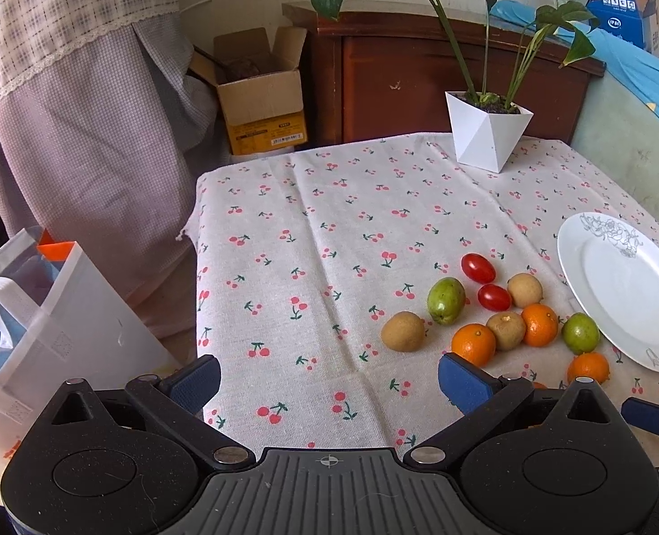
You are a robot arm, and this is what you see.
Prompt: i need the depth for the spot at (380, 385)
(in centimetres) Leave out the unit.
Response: 19.7

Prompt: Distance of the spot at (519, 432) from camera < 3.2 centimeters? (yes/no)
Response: no

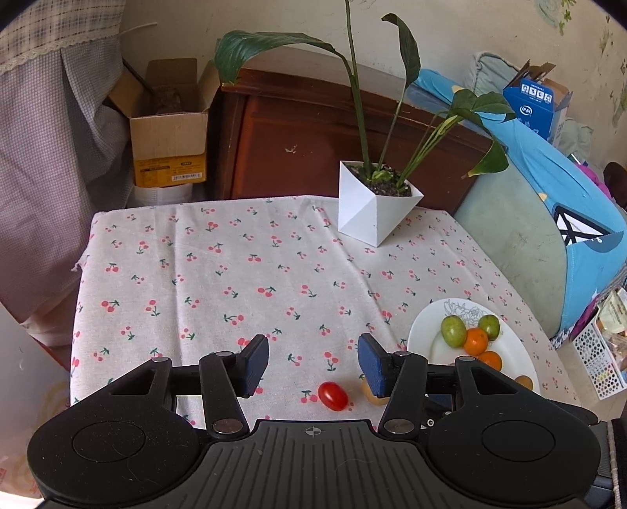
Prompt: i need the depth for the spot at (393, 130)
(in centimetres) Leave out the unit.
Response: 35.3

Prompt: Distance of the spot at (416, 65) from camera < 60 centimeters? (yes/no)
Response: yes

